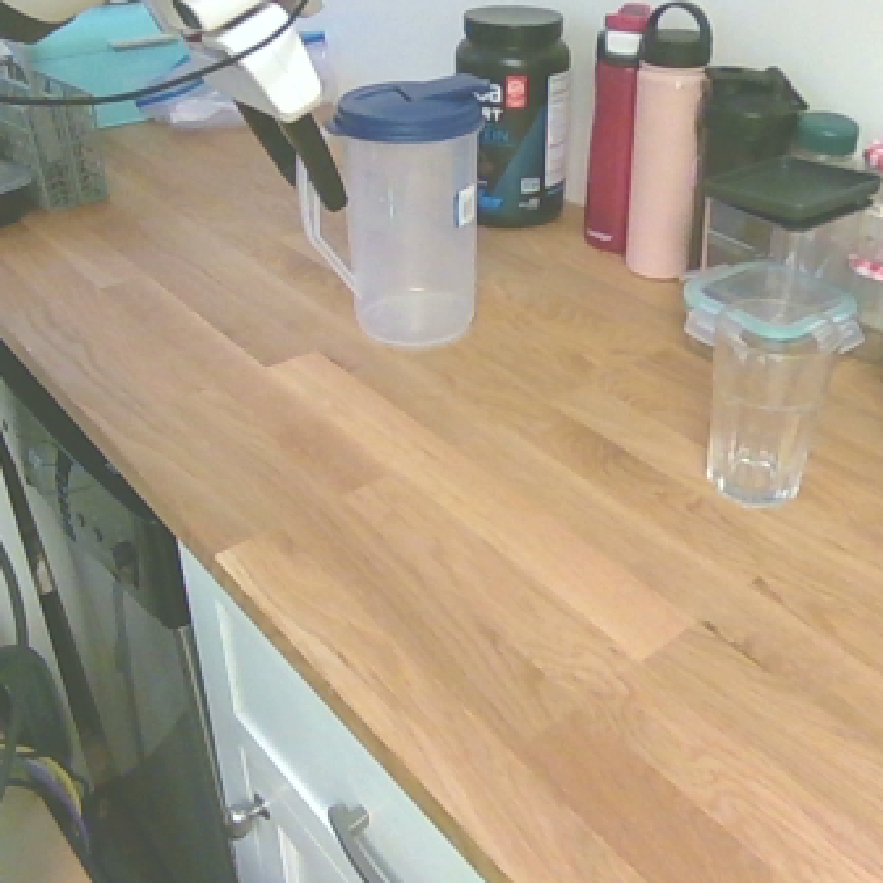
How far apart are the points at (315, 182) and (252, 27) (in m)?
0.138
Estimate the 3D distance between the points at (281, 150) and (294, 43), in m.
0.175
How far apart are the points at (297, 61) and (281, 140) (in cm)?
16.5
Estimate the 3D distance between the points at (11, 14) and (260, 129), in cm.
25.4
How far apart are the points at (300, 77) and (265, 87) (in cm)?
2.6
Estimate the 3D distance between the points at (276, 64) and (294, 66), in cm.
1.3
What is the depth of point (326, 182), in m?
0.824
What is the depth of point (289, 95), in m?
0.734
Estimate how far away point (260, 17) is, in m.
0.719
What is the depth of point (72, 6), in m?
0.655
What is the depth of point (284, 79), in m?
0.729
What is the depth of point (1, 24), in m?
0.644
